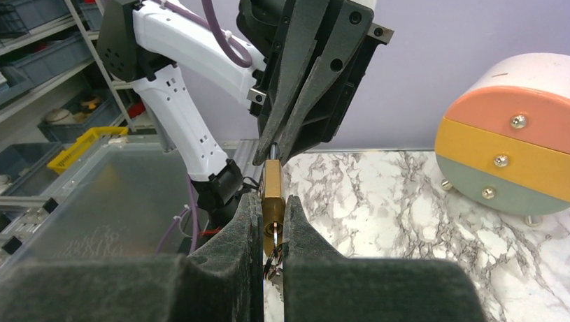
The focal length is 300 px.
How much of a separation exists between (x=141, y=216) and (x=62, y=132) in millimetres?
2277

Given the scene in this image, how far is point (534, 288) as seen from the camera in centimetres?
45.8

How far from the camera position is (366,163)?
73.5cm

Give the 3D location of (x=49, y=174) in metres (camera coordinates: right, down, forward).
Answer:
(-1.638, 0.097, 2.100)

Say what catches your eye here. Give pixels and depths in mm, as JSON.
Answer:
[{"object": "small brass padlock", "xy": [273, 185], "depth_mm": 136}]

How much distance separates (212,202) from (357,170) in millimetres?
348

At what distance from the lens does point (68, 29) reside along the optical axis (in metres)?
2.275

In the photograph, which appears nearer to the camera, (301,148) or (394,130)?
(301,148)

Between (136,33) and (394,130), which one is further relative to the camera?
(394,130)

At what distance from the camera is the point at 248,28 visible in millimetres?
306

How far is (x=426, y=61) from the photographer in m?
0.666

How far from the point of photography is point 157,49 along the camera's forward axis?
386mm

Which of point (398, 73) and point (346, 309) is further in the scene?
point (398, 73)

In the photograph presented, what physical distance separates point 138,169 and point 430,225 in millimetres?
736

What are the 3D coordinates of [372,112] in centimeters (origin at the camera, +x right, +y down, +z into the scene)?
(22.0, -12.2, 76.3)

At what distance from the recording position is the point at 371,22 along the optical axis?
195 mm

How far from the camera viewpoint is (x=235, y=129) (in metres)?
0.861

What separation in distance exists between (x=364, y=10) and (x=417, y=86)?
1.893ft
